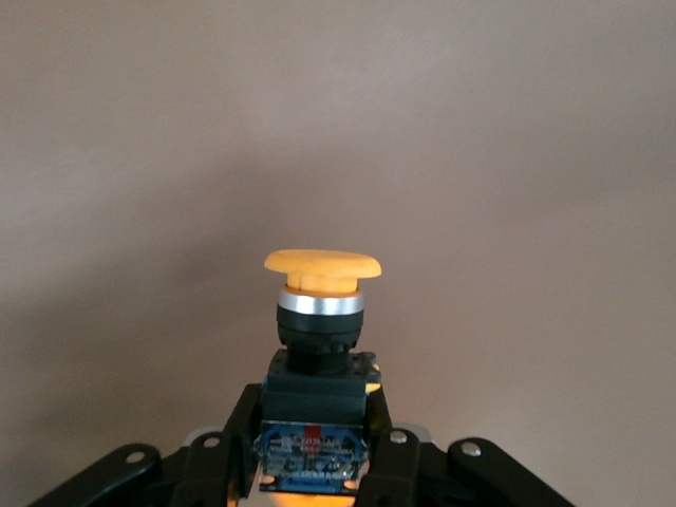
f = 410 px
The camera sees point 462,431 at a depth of 19.0 in.
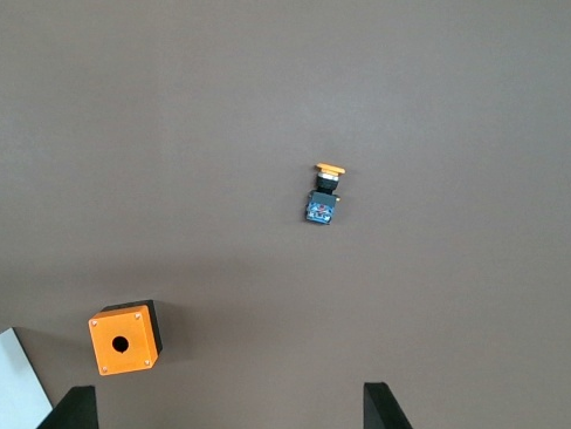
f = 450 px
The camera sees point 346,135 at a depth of 24.5 in.
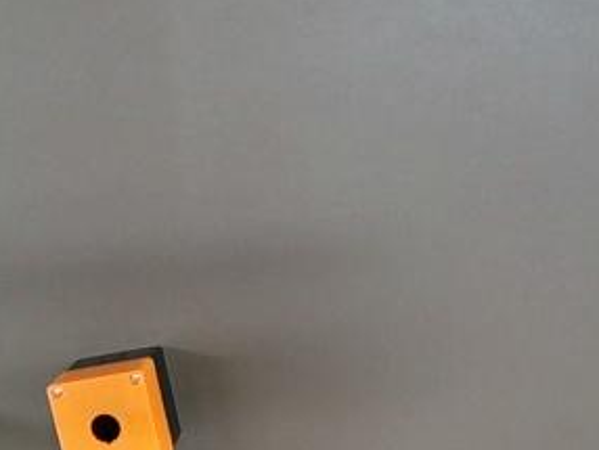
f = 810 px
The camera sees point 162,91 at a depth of 24.3 in.
